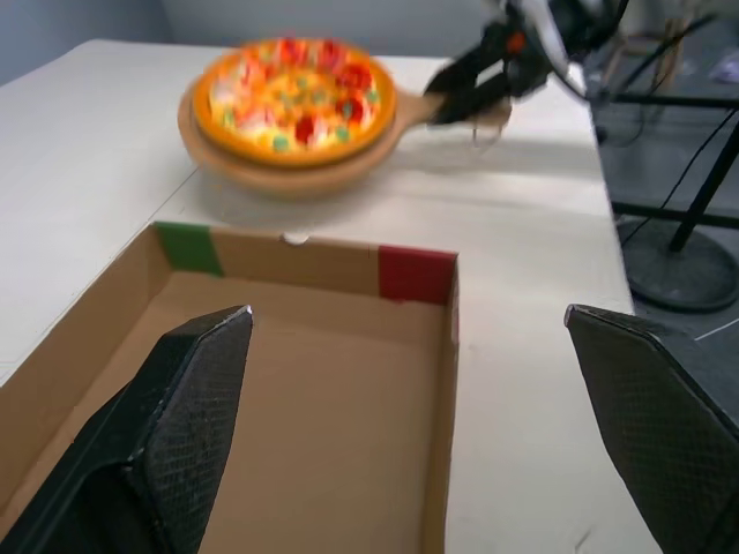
more remote of the point at [587, 28] and the point at [201, 516] = The point at [587, 28]
the point at [319, 264] depth from viewpoint = 316 millimeters
sensor-to-point at [475, 66] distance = 377 millimeters
the point at [319, 264] → the point at [201, 516] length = 251 millimeters
distance from camera to the point at [497, 36] = 350 millimeters
